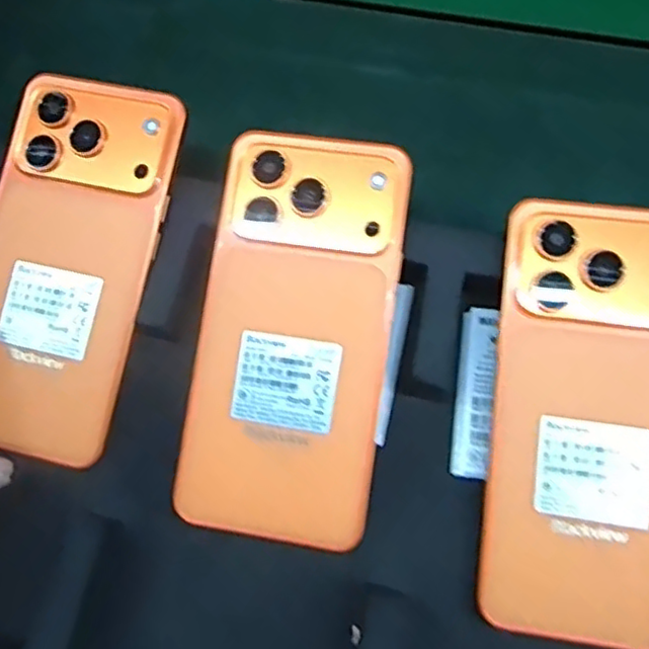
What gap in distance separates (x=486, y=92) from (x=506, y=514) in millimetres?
213

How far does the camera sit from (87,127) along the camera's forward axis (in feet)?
0.92

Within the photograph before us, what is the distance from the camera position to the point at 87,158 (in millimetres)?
277

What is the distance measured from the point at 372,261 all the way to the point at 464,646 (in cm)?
14.6

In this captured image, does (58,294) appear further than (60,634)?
Yes

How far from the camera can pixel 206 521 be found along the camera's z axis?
10.21 inches

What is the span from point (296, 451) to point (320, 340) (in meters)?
0.04

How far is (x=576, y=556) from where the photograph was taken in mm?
249

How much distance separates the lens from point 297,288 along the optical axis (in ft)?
0.87

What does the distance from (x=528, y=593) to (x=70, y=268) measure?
22.2 cm

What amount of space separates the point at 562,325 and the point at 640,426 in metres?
0.05

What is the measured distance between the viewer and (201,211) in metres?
0.28

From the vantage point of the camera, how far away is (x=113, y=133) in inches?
10.96

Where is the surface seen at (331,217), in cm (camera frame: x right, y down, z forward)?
(0.3, -4.4, 26.7)

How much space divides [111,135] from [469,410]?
0.19 metres

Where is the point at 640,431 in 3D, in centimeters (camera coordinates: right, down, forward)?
(11.8, 4.0, 25.2)

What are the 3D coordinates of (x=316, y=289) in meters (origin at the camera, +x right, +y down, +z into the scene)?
(-0.004, -0.015, 0.266)

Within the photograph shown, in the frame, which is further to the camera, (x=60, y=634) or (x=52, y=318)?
(x=52, y=318)

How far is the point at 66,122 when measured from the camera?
27.9 centimetres

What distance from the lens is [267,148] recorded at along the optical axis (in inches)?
10.68
